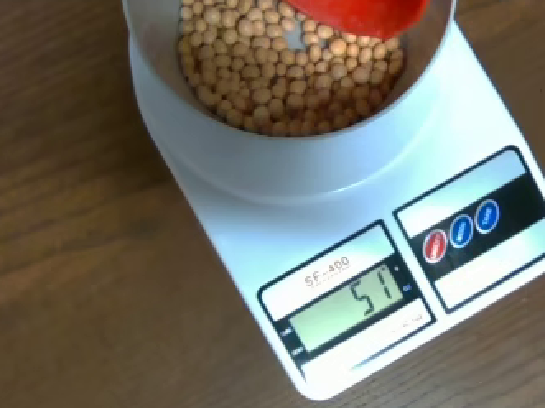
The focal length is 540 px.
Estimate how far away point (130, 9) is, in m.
0.187
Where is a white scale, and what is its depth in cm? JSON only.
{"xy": [367, 265], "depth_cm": 24.9}
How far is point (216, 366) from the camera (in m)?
0.264
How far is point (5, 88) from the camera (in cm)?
26.7
